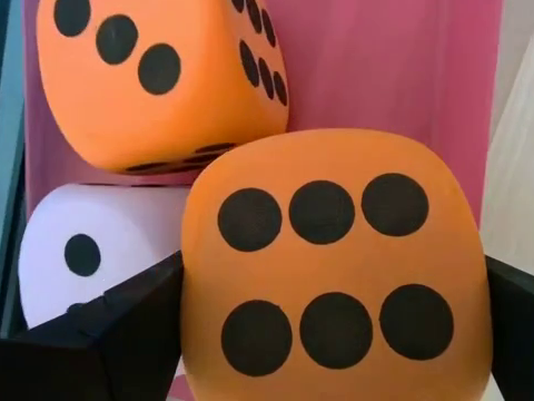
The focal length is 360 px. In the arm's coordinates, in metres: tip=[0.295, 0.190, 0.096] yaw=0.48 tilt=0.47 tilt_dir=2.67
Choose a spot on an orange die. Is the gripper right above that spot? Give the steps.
Orange die: at (333, 283)
Spot straight below the gripper: (318, 266)
Error right in the picture ~ 0.008 m
Error up in the picture ~ -0.001 m
Picture right, in the arm's axes = (cos(yaw), sin(yaw)) = (cos(0.48), sin(0.48)) = (0.887, 0.462)
Picture up, in the arm's axes = (-sin(yaw), cos(yaw)) = (-0.462, 0.887)
Move = error right * picture right + error up * picture up = 0.008 * (0.887, 0.462) + (-0.001) * (-0.462, 0.887) = (0.008, 0.003) m
New position = tip + move = (0.295, 0.190) + (0.008, 0.003) = (0.303, 0.193) m
Distance to move = sqrt(0.008**2 + 0.003**2) = 0.009 m
Lined up (within 0.02 m)? 0.009 < 0.02, so yes
